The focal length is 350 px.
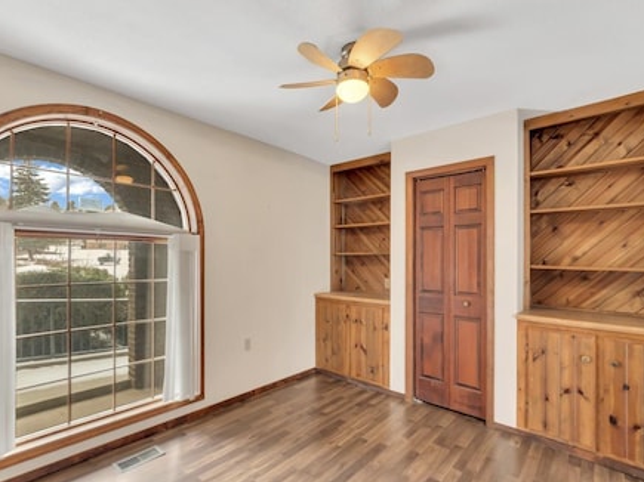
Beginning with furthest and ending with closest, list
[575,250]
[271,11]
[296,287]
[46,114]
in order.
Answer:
[296,287] → [575,250] → [46,114] → [271,11]

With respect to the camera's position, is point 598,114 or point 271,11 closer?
point 271,11

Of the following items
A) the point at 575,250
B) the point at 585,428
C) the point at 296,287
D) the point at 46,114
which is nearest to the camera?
the point at 46,114

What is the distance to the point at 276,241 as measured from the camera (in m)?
3.87

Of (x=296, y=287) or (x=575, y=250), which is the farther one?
(x=296, y=287)

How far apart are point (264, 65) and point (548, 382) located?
10.2 ft

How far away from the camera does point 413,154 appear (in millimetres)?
3574

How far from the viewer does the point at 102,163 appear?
2.52 metres

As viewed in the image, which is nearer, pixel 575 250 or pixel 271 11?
pixel 271 11

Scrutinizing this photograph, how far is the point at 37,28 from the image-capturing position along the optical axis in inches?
68.4

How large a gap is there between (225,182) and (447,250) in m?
2.21

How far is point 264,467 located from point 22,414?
169 cm

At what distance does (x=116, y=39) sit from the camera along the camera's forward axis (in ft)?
6.07

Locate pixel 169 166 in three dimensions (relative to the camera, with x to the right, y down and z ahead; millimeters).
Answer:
(-1324, -647, 2909)

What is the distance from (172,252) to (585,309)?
352cm

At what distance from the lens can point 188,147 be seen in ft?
9.90

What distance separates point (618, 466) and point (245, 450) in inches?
101

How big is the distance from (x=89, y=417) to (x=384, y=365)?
2705 millimetres

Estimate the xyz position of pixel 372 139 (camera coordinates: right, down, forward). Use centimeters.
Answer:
(50, -106, 368)

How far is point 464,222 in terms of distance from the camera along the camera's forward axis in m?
3.31

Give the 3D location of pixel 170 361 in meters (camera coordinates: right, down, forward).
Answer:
(-1.28, 1.00, 2.87)

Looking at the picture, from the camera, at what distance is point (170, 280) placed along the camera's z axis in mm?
2847

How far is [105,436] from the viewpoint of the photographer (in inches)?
98.2
